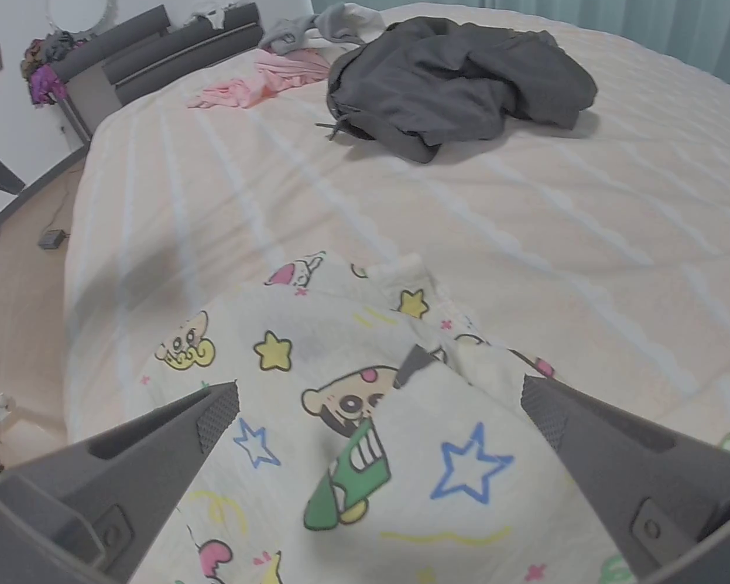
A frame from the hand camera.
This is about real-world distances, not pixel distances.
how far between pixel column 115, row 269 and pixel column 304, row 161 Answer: 9.7 inches
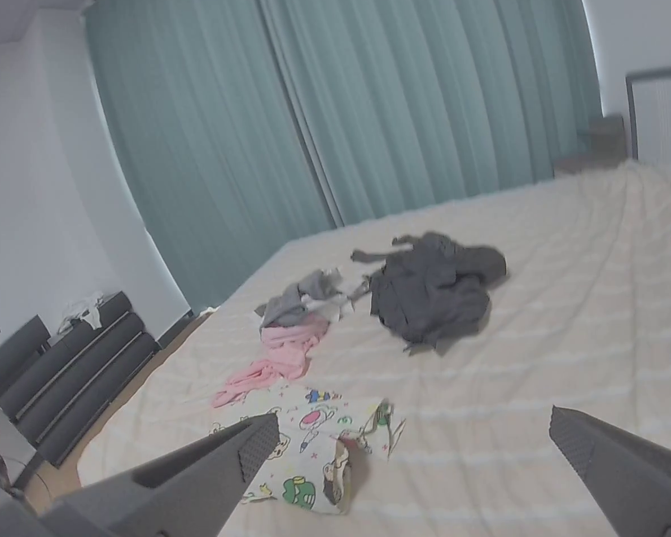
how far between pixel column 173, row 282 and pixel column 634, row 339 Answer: 111.7 inches
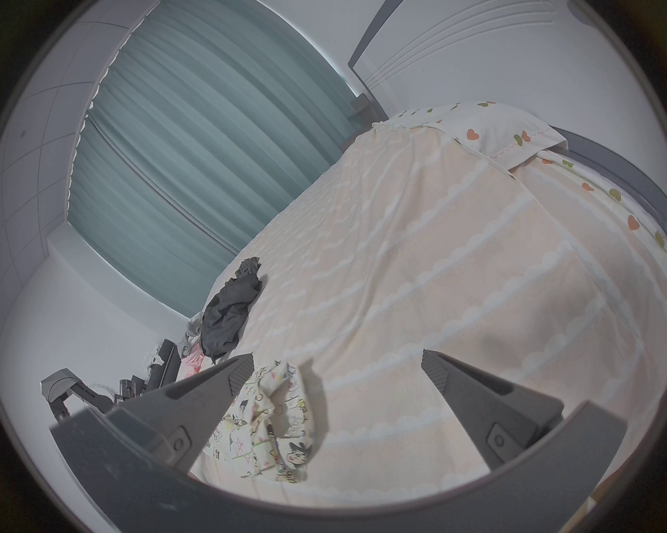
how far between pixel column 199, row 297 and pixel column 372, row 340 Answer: 100.8 inches
